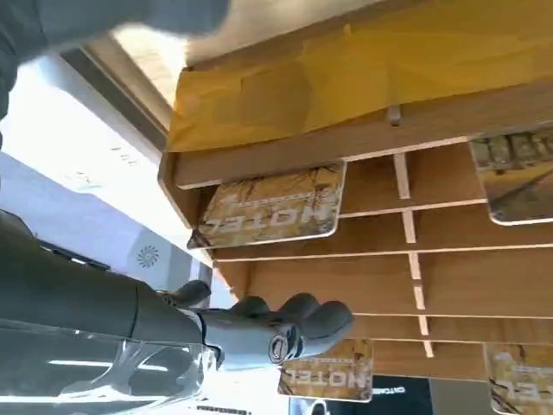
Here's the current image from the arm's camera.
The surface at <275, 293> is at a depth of 22.7cm.
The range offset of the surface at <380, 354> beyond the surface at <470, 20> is 10.7cm.
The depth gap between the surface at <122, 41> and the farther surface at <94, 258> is 315.5cm.
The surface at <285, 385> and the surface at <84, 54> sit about 20.9cm from each other.
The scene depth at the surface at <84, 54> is 17.2cm.
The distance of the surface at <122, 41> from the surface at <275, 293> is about 15.9cm.
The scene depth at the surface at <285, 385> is 22.0cm.
